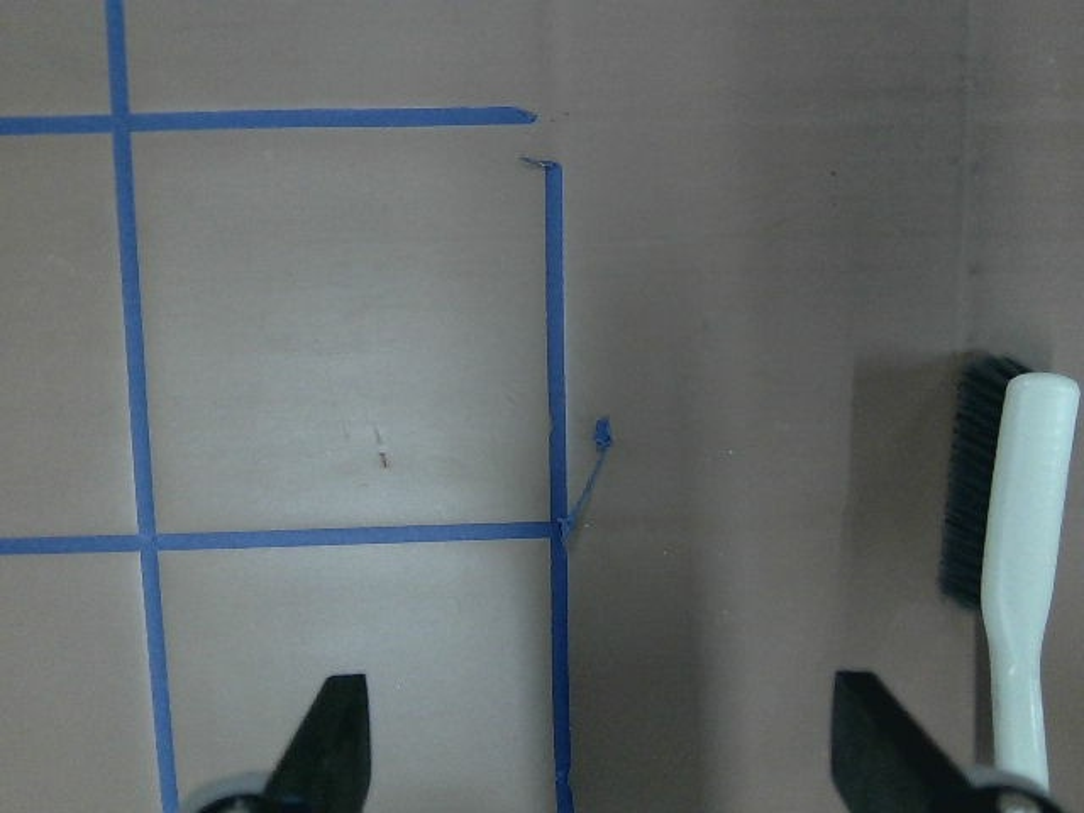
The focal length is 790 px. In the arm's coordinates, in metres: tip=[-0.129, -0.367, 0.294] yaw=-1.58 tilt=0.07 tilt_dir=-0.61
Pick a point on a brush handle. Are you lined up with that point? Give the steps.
Brush handle: pixel (1040, 398)
Where the gripper would land: (551, 479)
Error right in the image: about 0.254 m
Error up in the image: about 0.045 m
Image right, in the arm's axes = (cos(yaw), sin(yaw)) = (cos(-1.58), sin(-1.58)) = (-0.009, -1.000)
Image up, in the arm's axes = (-sin(yaw), cos(yaw)) = (1.000, -0.009)
Move = error right * image right + error up * image up = 0.254 * (-0.009, -1.000) + 0.045 * (1.000, -0.009) = (0.043, -0.254) m
Target = tip + move = (-0.129, -0.367) + (0.043, -0.254) = (-0.086, -0.621) m
Length of the move = sqrt(0.043^2 + (-0.254)^2) = 0.258 m
Lined up (within 0.02 m)? 0.258 >= 0.02, so no
